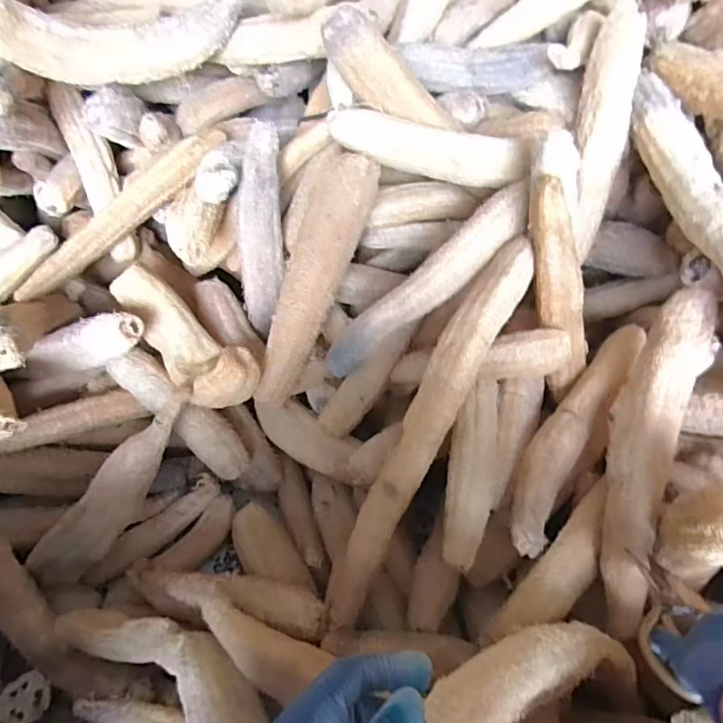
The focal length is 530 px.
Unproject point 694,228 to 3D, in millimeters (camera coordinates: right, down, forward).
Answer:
(416, -166, 656)

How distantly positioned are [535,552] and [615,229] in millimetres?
608

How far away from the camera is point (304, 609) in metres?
0.691

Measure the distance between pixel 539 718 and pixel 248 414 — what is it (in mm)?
635

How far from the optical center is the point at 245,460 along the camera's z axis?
0.886 metres

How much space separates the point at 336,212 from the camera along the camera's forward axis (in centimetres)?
77.7

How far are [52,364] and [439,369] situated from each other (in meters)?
0.660

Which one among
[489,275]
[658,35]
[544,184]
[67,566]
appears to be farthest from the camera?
[658,35]

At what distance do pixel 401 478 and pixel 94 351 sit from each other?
0.526 m

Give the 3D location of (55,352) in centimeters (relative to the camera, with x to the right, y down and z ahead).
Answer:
(-50.7, -1.4, 87.1)

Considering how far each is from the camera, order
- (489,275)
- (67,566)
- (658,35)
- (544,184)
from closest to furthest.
(544,184)
(489,275)
(67,566)
(658,35)

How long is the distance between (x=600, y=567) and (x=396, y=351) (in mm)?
416

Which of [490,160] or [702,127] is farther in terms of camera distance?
[702,127]

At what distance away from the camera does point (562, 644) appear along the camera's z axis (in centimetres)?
53.5

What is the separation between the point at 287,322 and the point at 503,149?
41.9 centimetres

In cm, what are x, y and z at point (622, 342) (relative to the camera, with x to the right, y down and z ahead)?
(40.5, -3.0, 81.3)

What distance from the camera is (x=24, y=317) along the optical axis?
2.976ft

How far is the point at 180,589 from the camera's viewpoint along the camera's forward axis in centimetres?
75.7

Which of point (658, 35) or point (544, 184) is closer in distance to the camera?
point (544, 184)

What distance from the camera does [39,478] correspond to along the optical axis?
2.823ft

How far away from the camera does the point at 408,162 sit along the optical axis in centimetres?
81.1

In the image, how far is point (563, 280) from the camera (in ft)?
2.334

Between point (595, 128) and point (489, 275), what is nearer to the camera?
point (489, 275)
